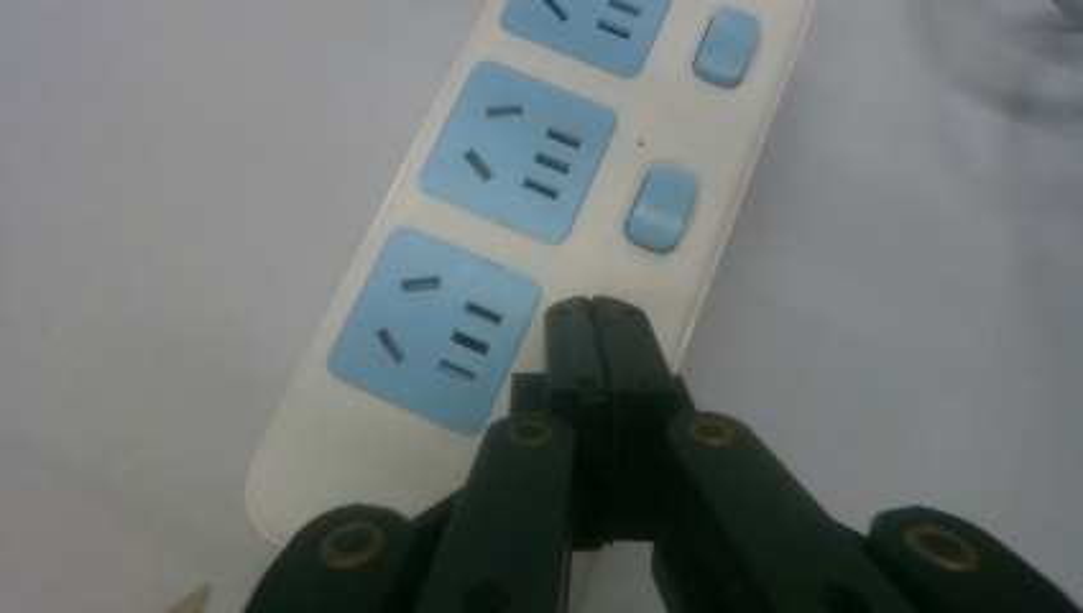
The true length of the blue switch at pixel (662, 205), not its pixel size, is 1.8cm.
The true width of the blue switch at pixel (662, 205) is 1.1cm.
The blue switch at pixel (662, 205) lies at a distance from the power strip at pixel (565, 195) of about 2.0cm.
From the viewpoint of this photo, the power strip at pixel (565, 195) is 11.5cm away.
